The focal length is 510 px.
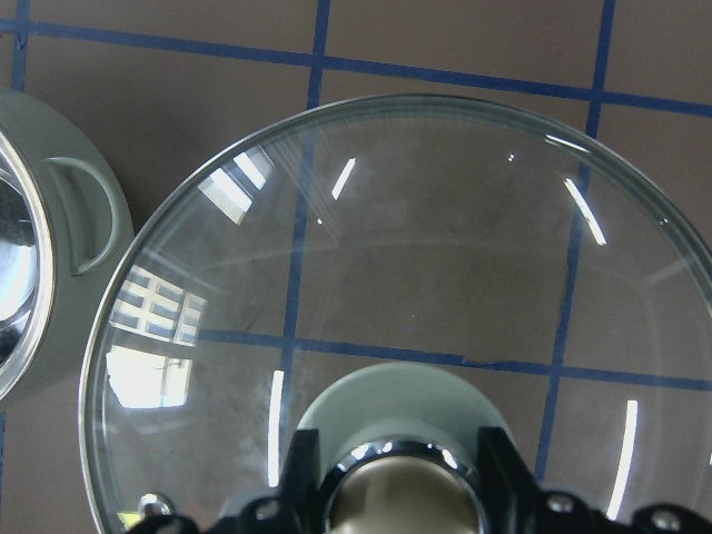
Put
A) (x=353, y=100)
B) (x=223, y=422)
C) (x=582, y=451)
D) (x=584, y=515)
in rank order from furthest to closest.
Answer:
(x=582, y=451) → (x=223, y=422) → (x=353, y=100) → (x=584, y=515)

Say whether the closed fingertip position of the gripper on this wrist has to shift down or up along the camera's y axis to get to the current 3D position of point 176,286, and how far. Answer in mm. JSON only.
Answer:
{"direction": "up", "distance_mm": 50}

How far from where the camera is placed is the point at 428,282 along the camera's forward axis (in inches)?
15.41

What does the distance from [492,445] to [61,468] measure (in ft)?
1.479

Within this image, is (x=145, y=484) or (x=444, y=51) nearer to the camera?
(x=145, y=484)

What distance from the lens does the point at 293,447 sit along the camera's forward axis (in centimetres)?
14.3

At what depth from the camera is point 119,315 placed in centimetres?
21.2

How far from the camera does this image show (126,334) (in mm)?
216

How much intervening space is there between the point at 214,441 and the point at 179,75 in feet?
1.016

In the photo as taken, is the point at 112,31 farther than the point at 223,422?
Yes

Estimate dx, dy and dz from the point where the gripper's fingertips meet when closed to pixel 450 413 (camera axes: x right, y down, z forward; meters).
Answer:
(0.017, -0.013, 0.002)

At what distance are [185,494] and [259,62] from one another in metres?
0.331

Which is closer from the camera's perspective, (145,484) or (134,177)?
(145,484)

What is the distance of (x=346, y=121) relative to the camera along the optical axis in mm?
213

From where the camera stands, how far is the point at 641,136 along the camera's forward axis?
43.4 cm

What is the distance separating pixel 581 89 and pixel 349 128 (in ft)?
0.975

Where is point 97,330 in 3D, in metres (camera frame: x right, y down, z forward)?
(-0.106, 0.027, 0.206)

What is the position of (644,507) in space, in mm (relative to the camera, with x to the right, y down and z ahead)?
(58, 51, 106)

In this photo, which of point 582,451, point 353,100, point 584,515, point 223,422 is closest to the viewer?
point 584,515

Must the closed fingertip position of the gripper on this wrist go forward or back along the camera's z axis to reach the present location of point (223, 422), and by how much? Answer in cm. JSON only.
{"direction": "forward", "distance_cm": 8.5}

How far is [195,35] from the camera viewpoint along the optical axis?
41.7 centimetres

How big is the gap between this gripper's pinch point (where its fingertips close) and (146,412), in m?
0.121

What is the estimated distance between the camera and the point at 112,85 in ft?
1.377

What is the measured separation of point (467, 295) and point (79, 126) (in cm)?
34.8

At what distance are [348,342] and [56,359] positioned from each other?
0.642ft

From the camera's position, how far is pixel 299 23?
419 millimetres

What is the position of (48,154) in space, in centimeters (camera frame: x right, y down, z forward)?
(-19.2, -6.7, 31.2)
